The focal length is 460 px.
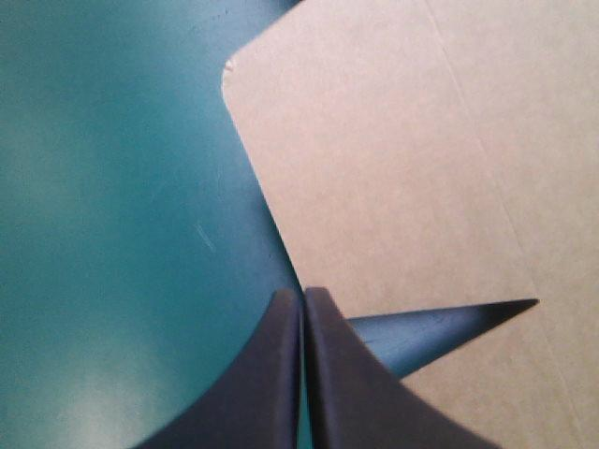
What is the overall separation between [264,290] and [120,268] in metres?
0.081

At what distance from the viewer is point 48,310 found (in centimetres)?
25.1

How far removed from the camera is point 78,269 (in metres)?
0.257

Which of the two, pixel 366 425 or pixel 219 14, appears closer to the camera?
pixel 366 425

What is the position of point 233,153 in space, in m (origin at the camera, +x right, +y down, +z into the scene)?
(-0.037, -0.028, 0.276)

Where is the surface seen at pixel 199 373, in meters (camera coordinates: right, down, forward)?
(-0.049, 0.089, 0.240)

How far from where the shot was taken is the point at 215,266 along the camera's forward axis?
0.841ft

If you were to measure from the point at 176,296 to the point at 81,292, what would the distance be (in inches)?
2.03

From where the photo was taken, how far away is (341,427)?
6.2 cm

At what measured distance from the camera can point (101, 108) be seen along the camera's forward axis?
28.6cm

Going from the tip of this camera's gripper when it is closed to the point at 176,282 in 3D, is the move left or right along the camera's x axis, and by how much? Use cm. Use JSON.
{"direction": "left", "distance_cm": 6.7}

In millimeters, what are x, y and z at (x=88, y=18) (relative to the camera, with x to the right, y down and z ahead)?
(-135, -119, 304)

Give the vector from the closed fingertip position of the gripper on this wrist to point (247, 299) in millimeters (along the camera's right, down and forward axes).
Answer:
(-28, 22, 131)

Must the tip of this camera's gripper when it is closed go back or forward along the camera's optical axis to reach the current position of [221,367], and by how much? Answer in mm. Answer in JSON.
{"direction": "forward", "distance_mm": 121}

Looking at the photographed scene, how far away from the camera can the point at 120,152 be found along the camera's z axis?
0.277 meters

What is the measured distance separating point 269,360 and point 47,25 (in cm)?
30.5

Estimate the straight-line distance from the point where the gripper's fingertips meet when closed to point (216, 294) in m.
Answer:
0.140

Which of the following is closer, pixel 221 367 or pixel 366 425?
pixel 366 425

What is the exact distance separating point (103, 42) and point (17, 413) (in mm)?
220

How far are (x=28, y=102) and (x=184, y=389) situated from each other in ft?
0.645

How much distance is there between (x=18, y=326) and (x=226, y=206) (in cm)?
12.6

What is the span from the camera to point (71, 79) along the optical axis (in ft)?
0.958

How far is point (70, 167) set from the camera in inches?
10.82

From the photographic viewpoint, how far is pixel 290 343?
0.089m

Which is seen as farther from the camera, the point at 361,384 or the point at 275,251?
the point at 275,251
